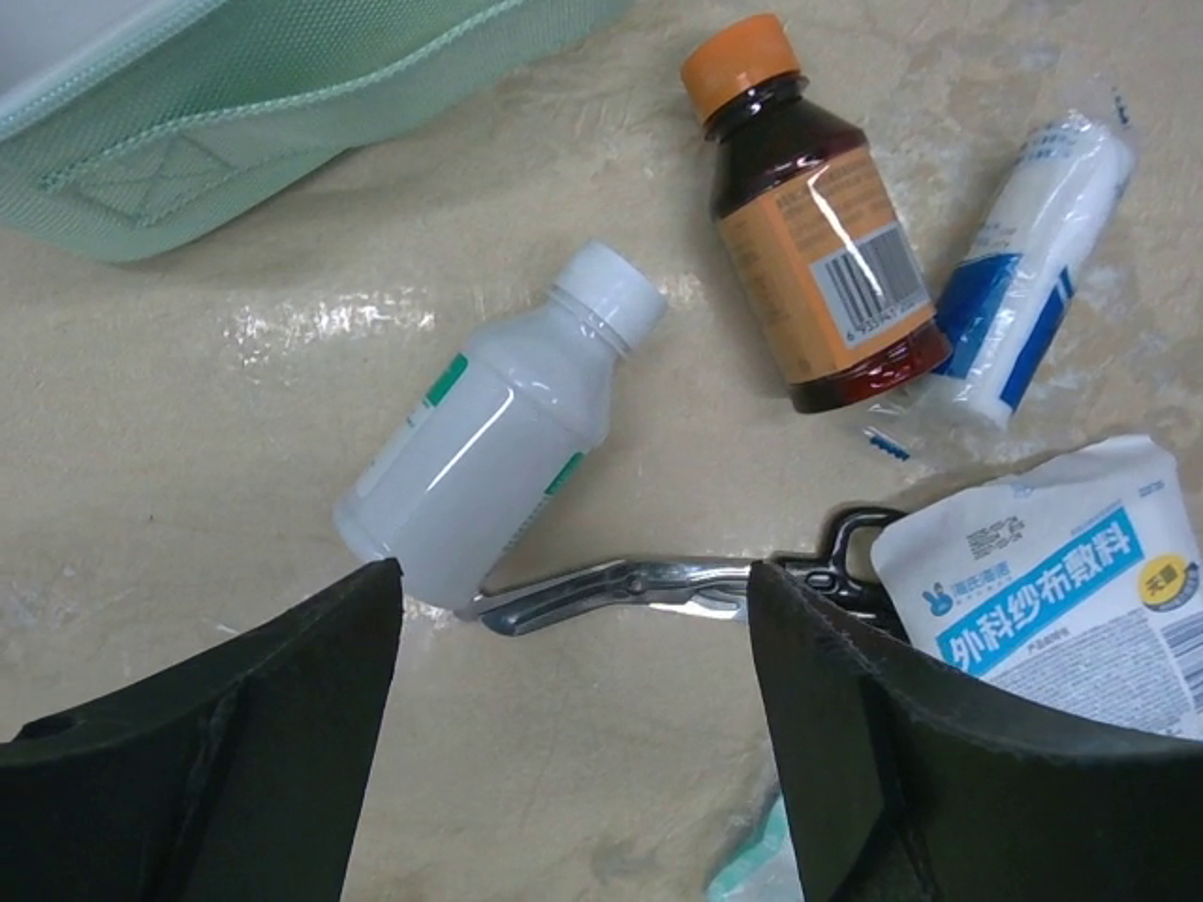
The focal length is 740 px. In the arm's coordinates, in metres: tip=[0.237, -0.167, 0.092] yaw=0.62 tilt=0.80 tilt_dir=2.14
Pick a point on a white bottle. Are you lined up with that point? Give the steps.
White bottle: at (499, 433)
Spot straight below the gripper: (570, 526)
Offset right in the image ≈ -0.018 m
Offset up in the image ≈ 0.029 m
Image right, in the arm's axes = (cos(yaw), sin(yaw)) = (cos(0.62), sin(0.62)) = (0.814, 0.581)
Image up, in the arm's axes = (-sin(yaw), cos(yaw)) = (-0.581, 0.814)
Move = offset right · image right + offset up · image up = -0.018 · (0.814, 0.581) + 0.029 · (-0.581, 0.814) = (-0.032, 0.013) m
Target = tip + move = (0.237, -0.167) + (-0.032, 0.013) = (0.205, -0.154) m
Length of the move = √((-0.032)² + 0.013²) = 0.035 m
Lined up (within 0.02 m)? 0.035 ≥ 0.02, so no
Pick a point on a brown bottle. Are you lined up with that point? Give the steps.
Brown bottle: at (799, 202)
Spot straight below the gripper: (570, 526)
Offset right in the image ≈ 0.055 m
Offset up in the image ≈ 0.086 m
Image right, in the arm's axes = (cos(yaw), sin(yaw)) = (cos(0.62), sin(0.62)) = (0.814, 0.581)
Image up, in the arm's axes = (-sin(yaw), cos(yaw)) = (-0.581, 0.814)
Move = offset right · image right + offset up · image up = 0.055 · (0.814, 0.581) + 0.086 · (-0.581, 0.814) = (-0.005, 0.102) m
Target = tip + move = (0.237, -0.167) + (-0.005, 0.102) = (0.232, -0.065) m
Length of the move = √((-0.005)² + 0.102²) = 0.102 m
Lined up (within 0.02 m)? 0.102 ≥ 0.02, so no
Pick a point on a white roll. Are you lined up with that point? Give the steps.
White roll: at (1004, 301)
Spot straight below the gripper: (570, 526)
Offset right in the image ≈ 0.118 m
Offset up in the image ≈ 0.065 m
Image right, in the arm's axes = (cos(yaw), sin(yaw)) = (cos(0.62), sin(0.62)) = (0.814, 0.581)
Image up, in the arm's axes = (-sin(yaw), cos(yaw)) = (-0.581, 0.814)
Move = offset right · image right + offset up · image up = 0.118 · (0.814, 0.581) + 0.065 · (-0.581, 0.814) = (0.058, 0.121) m
Target = tip + move = (0.237, -0.167) + (0.058, 0.121) = (0.295, -0.046) m
Length of the move = √(0.058² + 0.121²) = 0.134 m
Lined up (within 0.02 m)? 0.134 ≥ 0.02, so no
